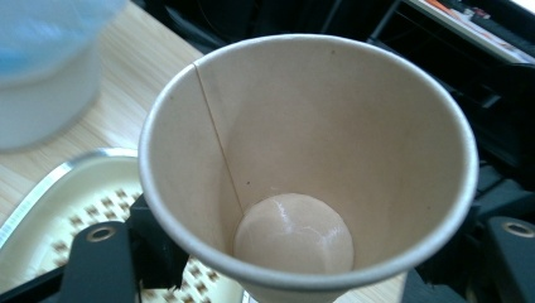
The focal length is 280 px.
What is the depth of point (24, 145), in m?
0.308
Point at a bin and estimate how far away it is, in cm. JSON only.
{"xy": [43, 62], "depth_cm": 24.7}
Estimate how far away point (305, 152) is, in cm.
13.2
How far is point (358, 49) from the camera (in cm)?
8.5
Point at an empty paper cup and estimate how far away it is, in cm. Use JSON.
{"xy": [309, 138], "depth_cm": 12.4}
